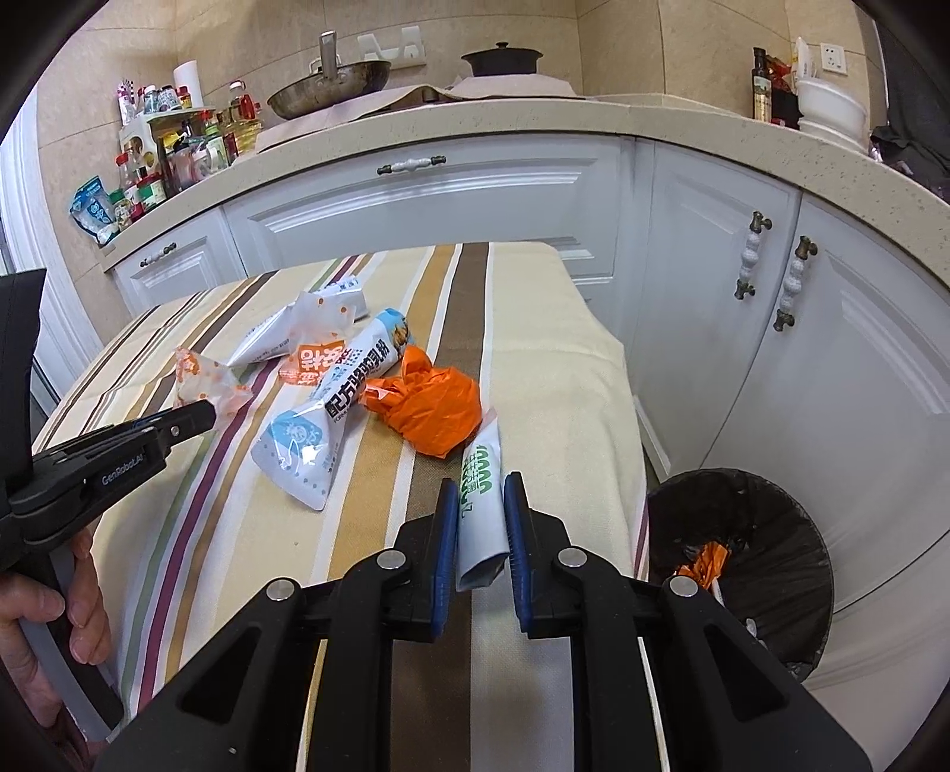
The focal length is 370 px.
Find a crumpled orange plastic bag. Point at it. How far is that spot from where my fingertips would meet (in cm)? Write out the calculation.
Where the fingertips would meet: at (483, 500), depth ≈ 12.9 cm
Crumpled orange plastic bag: at (430, 407), depth ≈ 16.1 cm
Ahead = object depth − fingertip depth = 16.1 − 12.9 = 3.2 cm
Right of the fingertips ≈ -2.3 cm
Down from the fingertips ≈ -3.3 cm
Straight-line distance = √(ahead² + right² + down²) = √(3.2² + (-2.3)² + (-3.3)²) = 5.1 cm
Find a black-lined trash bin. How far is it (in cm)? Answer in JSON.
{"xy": [766, 534], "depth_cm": 31.6}
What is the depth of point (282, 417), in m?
0.163
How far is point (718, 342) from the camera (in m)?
0.460
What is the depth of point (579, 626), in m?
0.062
